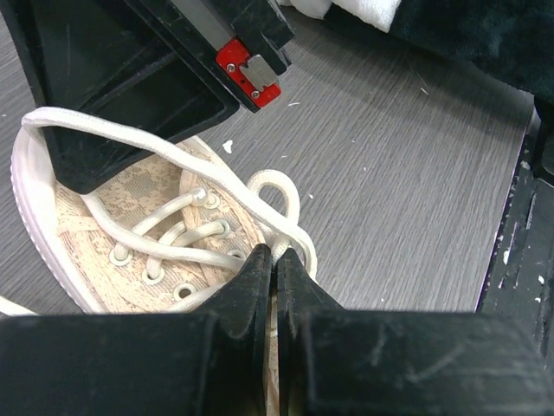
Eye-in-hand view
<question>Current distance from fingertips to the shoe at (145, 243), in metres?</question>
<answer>0.050m</answer>
